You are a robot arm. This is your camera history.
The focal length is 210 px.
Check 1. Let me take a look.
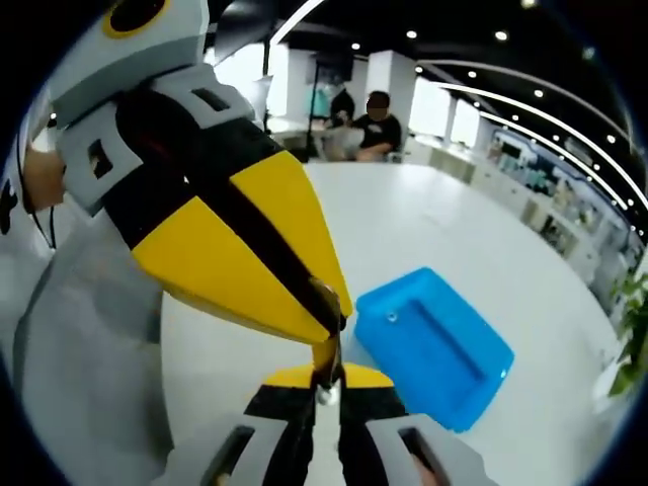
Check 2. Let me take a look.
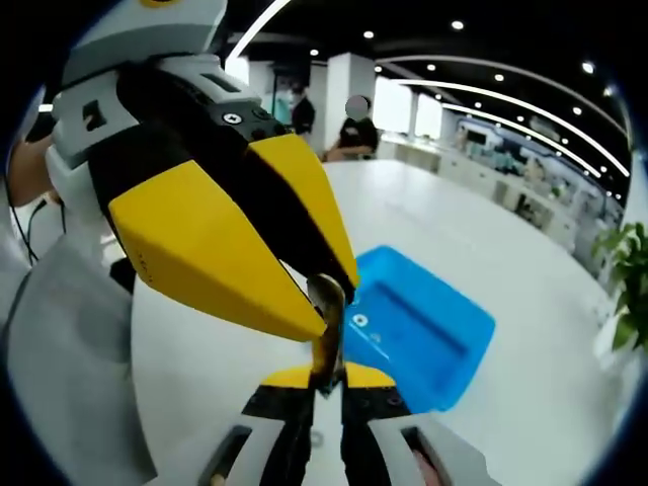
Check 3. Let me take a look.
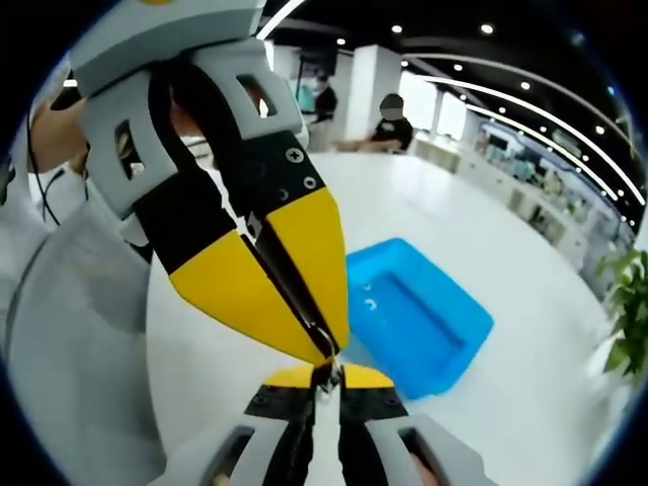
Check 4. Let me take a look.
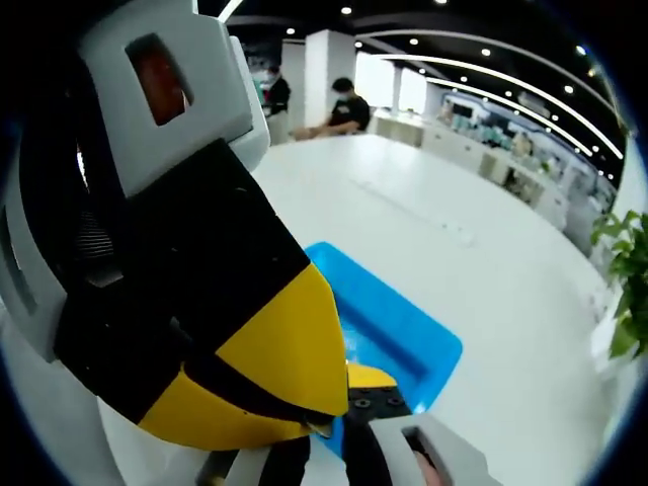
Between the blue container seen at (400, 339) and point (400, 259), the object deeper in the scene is point (400, 259).
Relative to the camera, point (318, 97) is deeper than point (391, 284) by 264.0 cm.
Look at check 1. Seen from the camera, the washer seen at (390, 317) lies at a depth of 25.7 cm.
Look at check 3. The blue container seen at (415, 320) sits 24.1 cm from the camera.
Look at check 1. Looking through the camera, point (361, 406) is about 6.6 cm away.
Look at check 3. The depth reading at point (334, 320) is 6.7 cm.
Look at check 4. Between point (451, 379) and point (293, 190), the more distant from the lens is point (293, 190).
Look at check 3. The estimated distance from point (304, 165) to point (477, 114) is 661.8 cm.
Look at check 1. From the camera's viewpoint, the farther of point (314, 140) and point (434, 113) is point (434, 113).
